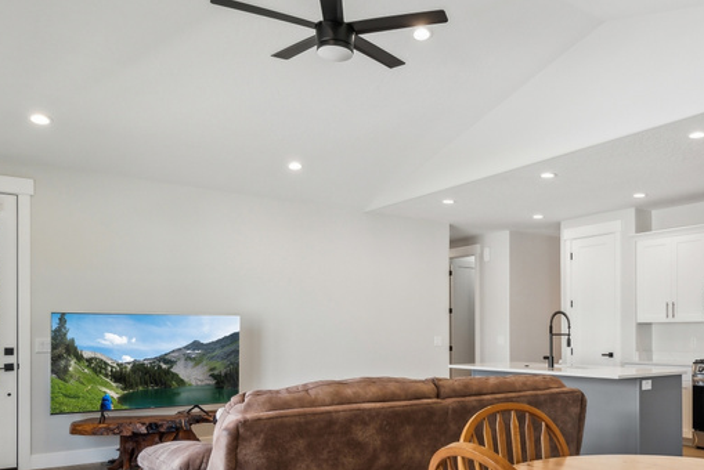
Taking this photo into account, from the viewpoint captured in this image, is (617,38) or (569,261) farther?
(569,261)

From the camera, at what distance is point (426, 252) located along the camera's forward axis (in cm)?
794

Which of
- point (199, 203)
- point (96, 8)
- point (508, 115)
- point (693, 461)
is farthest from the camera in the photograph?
point (199, 203)

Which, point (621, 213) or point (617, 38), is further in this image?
point (621, 213)

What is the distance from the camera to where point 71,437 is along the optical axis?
5.91 meters

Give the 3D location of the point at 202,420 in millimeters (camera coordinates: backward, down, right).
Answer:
(-5817, 1588, -1227)

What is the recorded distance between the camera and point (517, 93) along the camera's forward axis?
549cm

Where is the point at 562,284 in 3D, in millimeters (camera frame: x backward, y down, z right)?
(-7704, 576, 2519)

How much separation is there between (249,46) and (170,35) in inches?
18.5

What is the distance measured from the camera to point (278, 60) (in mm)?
4935

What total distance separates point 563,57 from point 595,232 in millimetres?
2856

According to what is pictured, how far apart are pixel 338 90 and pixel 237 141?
1.08 m

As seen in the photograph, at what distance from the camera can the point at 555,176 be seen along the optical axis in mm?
5655

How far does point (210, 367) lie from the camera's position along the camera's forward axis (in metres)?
6.26

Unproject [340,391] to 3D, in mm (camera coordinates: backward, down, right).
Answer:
(-2830, 669, -39)

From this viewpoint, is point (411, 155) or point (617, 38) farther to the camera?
point (411, 155)

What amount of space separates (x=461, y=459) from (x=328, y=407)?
145 cm

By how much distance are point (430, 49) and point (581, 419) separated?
2.78 metres

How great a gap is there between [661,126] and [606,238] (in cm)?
307

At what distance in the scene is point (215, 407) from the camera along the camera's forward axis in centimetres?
620

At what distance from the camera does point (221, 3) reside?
11.6 feet

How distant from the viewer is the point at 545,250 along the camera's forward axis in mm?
8856

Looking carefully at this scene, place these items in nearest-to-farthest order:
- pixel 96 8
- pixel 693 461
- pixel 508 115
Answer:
pixel 693 461, pixel 96 8, pixel 508 115
